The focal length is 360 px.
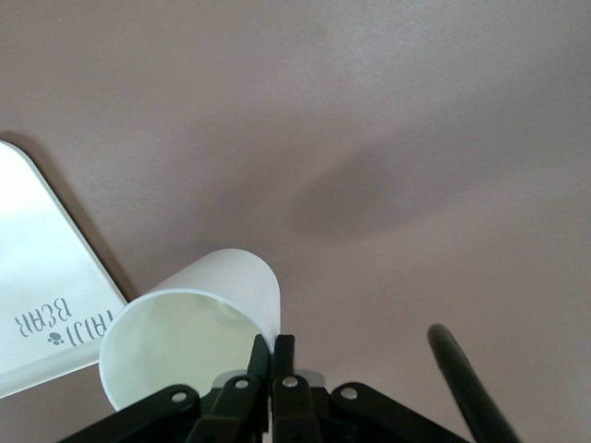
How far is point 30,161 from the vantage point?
289mm

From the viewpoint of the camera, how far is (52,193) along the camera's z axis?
0.299 meters

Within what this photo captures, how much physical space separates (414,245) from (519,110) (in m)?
0.131

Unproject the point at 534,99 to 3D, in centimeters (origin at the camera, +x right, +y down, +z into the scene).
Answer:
(17.6, -9.2, 26.4)

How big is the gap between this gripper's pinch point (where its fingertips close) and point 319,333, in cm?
18.6

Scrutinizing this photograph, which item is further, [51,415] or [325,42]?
[51,415]

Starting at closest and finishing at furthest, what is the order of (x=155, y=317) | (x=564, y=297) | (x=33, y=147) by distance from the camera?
(x=155, y=317) → (x=33, y=147) → (x=564, y=297)

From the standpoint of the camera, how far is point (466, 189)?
289 mm

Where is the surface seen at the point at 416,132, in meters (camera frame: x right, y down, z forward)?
(0.092, -0.070, 0.275)

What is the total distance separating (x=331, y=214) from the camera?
11.83 inches

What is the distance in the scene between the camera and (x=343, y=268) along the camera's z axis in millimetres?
317

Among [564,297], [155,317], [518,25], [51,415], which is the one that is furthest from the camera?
[51,415]

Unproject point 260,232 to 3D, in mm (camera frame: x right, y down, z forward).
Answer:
(-32, 8, 309)

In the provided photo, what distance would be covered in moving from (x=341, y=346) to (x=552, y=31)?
30.4 cm

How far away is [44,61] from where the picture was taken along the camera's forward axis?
0.268 meters

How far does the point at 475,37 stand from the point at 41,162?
353 mm

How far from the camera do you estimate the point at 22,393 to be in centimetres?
38.3

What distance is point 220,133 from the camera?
0.924 feet

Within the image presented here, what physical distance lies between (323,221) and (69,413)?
357 mm

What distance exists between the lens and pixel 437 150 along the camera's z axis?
0.916 ft

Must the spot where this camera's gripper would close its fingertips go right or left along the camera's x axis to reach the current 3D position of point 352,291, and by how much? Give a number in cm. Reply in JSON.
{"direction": "right", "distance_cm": 6.0}

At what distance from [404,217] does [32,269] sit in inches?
13.33

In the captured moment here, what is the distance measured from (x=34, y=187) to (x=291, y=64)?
237 mm

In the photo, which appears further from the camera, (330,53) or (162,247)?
(162,247)

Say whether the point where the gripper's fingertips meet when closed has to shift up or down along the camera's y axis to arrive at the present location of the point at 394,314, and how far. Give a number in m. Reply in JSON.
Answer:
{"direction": "down", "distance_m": 0.025}

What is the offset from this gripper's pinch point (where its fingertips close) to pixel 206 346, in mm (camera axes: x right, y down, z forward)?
(-42, 12, 43)
